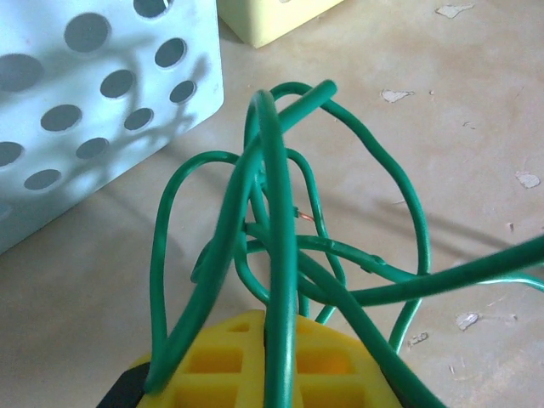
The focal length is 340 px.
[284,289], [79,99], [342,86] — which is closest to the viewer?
[284,289]

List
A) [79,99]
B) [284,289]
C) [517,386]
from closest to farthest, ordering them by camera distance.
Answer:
[284,289] → [79,99] → [517,386]

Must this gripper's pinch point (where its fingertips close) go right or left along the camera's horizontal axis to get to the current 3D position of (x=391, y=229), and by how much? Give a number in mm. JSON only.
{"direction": "right", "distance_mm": 40}

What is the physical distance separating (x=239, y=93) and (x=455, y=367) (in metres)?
0.113

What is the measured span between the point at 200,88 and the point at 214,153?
2.0cm

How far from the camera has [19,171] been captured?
0.078m

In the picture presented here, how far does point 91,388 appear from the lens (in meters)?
0.092

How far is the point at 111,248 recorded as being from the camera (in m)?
0.105

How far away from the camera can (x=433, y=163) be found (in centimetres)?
11.6

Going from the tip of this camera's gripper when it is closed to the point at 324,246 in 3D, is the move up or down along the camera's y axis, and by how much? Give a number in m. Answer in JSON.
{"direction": "up", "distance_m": 0.024}

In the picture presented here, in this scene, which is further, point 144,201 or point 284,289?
point 144,201

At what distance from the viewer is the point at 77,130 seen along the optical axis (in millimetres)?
80

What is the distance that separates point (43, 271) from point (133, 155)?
1.77 inches

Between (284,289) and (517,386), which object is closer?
(284,289)

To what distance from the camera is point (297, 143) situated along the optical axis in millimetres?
117

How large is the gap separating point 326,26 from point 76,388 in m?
0.152

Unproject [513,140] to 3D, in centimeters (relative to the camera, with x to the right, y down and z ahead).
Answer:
(8.9, -2.4, 11.9)

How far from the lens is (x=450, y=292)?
102mm

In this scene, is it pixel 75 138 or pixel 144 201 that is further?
pixel 144 201

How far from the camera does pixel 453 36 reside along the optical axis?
134 mm

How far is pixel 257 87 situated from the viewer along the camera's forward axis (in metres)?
0.125

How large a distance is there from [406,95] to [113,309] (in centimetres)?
12.5

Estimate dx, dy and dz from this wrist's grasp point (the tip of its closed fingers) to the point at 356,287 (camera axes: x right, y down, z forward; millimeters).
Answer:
(27, -10, 8)

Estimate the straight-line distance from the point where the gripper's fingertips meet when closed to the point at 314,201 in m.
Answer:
0.042

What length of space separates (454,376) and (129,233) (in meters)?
0.106

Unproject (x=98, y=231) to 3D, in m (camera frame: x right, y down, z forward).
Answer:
(-0.054, 0.008, 0.106)

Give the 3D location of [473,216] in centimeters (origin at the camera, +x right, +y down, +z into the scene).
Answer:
(6.8, 0.3, 11.0)
